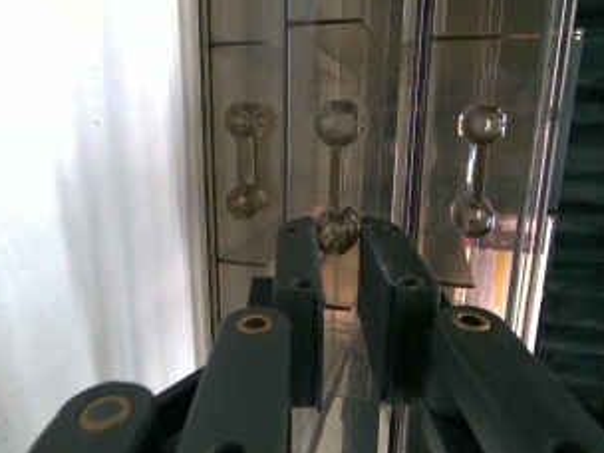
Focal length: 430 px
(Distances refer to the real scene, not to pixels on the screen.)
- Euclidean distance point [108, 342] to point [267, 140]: 73mm.
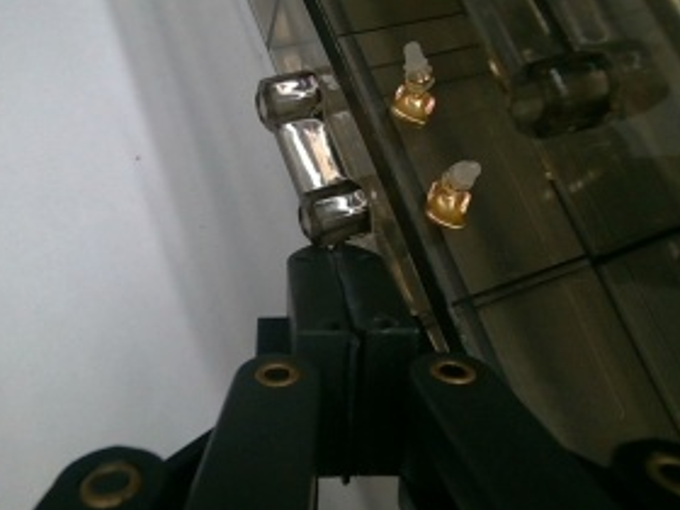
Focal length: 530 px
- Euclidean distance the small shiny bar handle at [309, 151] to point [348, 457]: 57mm.
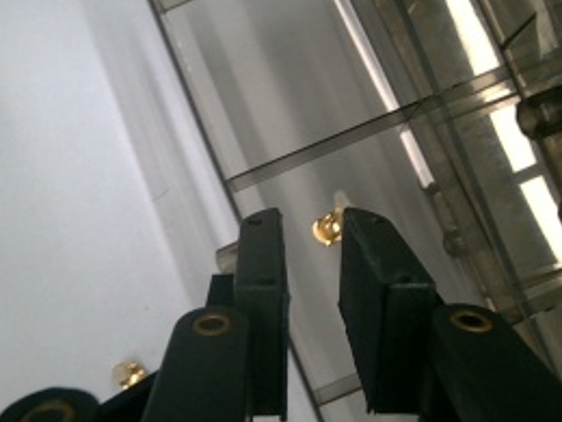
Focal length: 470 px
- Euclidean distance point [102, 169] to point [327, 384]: 124mm.
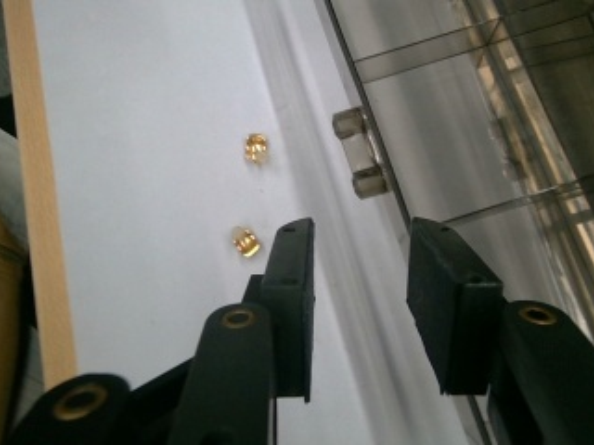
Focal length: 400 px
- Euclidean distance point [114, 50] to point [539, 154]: 226mm.
